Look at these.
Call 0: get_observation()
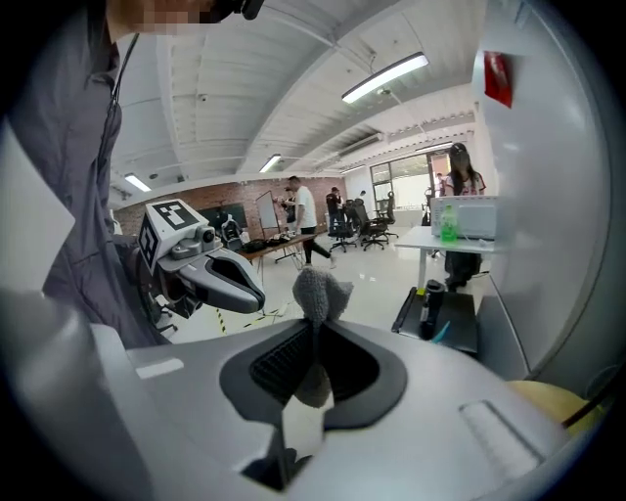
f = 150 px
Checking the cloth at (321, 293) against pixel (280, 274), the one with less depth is the cloth at (321, 293).
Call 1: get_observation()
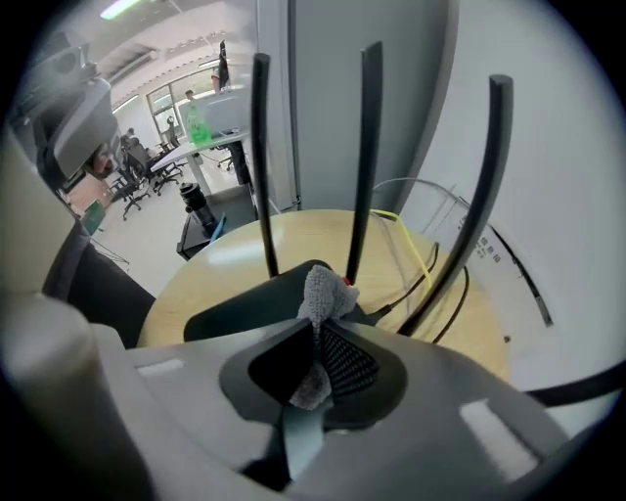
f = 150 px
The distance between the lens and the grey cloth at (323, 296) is 10 centimetres.
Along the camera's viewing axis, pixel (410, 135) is 36 centimetres out.
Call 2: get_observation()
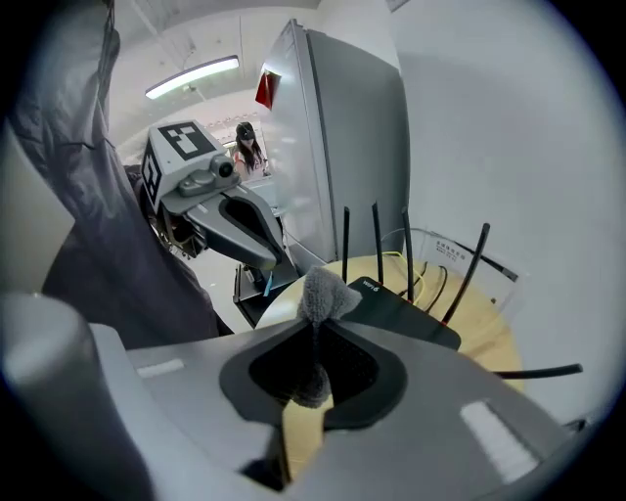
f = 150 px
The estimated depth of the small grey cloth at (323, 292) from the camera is 11 centimetres.
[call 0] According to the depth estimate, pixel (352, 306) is 151 centimetres from the camera.
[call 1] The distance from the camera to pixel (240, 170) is 122 centimetres.
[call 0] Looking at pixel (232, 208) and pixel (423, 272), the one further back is pixel (232, 208).
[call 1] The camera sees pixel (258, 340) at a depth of 7 centimetres.
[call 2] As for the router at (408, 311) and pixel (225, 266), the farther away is pixel (225, 266).
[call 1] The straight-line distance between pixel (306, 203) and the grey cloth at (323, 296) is 30 centimetres.
